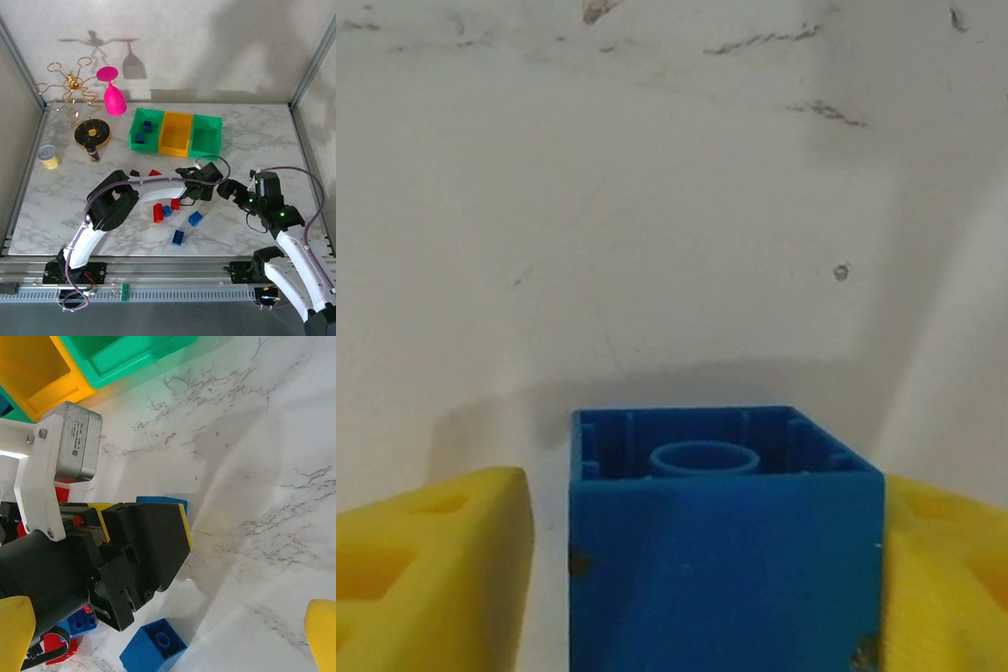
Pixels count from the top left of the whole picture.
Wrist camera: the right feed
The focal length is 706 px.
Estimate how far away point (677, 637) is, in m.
0.069
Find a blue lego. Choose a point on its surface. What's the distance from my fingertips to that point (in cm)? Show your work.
Where the fingertips would meet: pixel (687, 505), depth ~ 9.5 cm
Blue lego: pixel (725, 566), depth ~ 7.0 cm
Forward = object depth - fingertip depth = 7.0 - 9.5 = -2.5 cm
Right of the fingertips ~ 0.3 cm
Down from the fingertips ~ -0.2 cm
Straight-line distance = sqrt(forward**2 + right**2 + down**2) = sqrt((-2.5)**2 + 0.3**2 + (-0.2)**2) = 2.5 cm
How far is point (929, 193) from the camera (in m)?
0.103
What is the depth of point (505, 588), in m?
0.084
